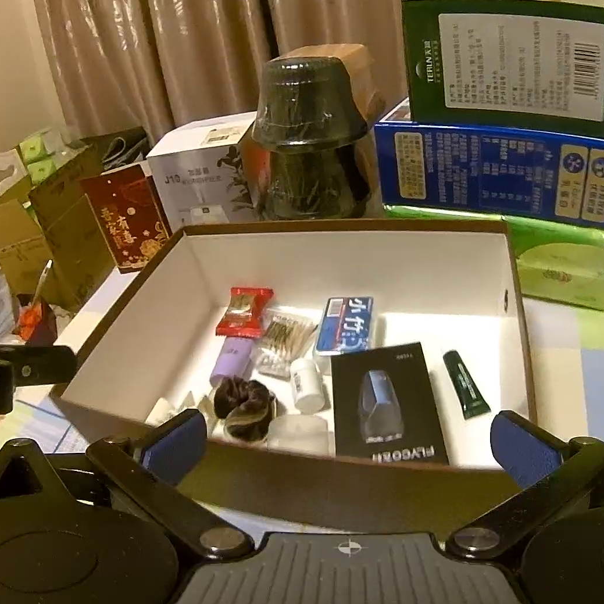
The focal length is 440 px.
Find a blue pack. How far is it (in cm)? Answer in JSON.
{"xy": [347, 325], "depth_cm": 41.8}
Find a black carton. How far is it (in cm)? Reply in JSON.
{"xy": [389, 406], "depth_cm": 32.4}
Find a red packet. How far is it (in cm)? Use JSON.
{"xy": [245, 312], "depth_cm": 44.4}
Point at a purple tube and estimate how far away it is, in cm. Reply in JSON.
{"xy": [229, 359], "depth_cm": 41.0}
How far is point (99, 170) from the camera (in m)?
1.201
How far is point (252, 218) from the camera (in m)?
0.514
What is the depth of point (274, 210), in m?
0.483
